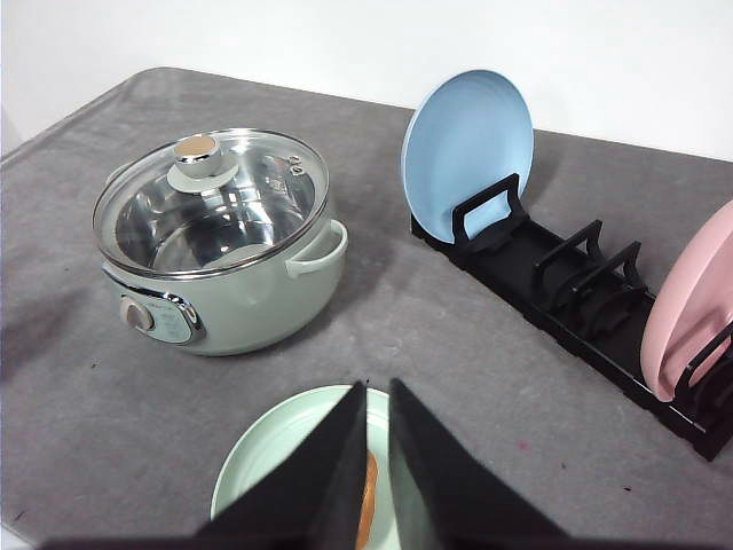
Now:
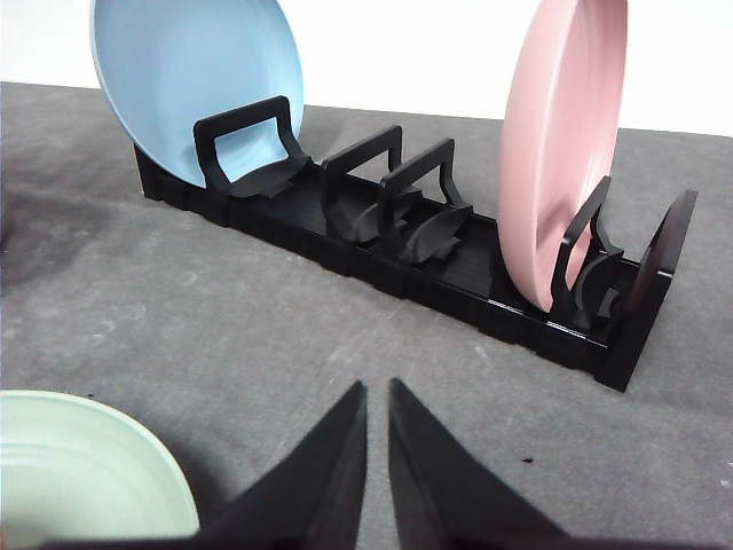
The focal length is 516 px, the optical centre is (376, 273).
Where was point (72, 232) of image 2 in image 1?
[373, 262]
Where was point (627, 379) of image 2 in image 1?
[715, 454]
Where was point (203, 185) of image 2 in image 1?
[452, 242]
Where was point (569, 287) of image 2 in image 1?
[692, 385]
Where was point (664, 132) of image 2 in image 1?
out of view
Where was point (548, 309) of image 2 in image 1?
[668, 401]
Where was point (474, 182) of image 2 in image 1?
[663, 244]
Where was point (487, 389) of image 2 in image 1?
[616, 437]
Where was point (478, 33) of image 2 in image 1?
[706, 85]
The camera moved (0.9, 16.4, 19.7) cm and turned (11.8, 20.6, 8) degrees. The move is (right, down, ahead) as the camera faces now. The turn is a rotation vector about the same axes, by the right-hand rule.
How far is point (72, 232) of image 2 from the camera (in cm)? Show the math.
Same point in image 1: (373, 262)
Lens distortion: small
With the camera's turn undone = (373, 262) rotated by (-11.8, -20.6, -8) degrees = (183, 388)
Disparity in y = 388 − 232 = 156 px
Pixels from centre = 388 − 273 = 115 px
Depth = (focal length × move down − pixels from centre × move ahead) / disparity = (516 × 16.4 − 115 × 19.7) / 156 = (8462.4 − 2265.5) / 156 = 6196.9 / 156 = 39.7 cm
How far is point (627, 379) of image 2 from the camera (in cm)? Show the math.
Same point in image 1: (715, 454)
Lens distortion: small
With the camera's turn undone = (715, 454) rotated by (-11.8, -20.6, -8) degrees = (534, 509)
Disparity in y = 509 − 379 = 130 px
Pixels from centre = 509 − 273 = 236 px
Depth = (focal length × move down − pixels from centre × move ahead) / disparity = (516 × 16.4 − 236 × 19.7) / 130 = (8462.4 − 4649.2) / 130 = 3813.2 / 130 = 29.3 cm
